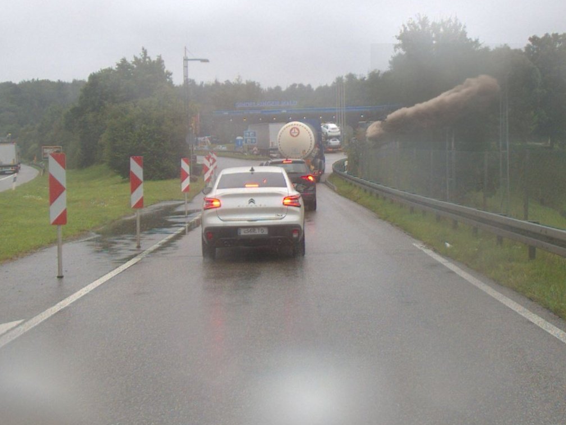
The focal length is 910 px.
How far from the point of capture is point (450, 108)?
111ft

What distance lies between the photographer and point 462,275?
501 inches

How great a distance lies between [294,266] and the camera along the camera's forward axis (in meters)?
14.4

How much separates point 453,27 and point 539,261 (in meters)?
43.9

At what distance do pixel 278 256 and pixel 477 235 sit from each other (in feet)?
15.3

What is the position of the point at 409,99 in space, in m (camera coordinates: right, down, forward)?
(4.74, -4.03, 33.78)

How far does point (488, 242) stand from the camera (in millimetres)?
15909

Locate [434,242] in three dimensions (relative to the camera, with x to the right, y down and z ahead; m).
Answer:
(2.96, 0.55, 17.66)

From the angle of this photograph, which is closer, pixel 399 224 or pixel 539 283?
pixel 539 283

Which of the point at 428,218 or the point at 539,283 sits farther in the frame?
the point at 428,218

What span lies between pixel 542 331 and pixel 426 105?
85.0 feet

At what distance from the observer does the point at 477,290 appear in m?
11.0

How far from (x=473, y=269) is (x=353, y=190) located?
2619 cm

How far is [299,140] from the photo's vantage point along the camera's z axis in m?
49.7

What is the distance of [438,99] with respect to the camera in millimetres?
33779

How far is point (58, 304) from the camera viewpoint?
34.7 feet

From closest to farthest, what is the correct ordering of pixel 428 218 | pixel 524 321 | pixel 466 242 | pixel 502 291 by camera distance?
pixel 524 321, pixel 502 291, pixel 466 242, pixel 428 218

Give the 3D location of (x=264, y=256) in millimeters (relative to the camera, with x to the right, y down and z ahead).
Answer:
(-285, 663, 14421)

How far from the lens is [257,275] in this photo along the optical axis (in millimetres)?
14346

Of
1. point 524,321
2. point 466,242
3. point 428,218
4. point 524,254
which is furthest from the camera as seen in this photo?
point 428,218

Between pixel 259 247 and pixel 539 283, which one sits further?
pixel 259 247

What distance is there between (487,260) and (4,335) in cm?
790

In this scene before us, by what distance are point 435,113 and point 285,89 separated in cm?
1699
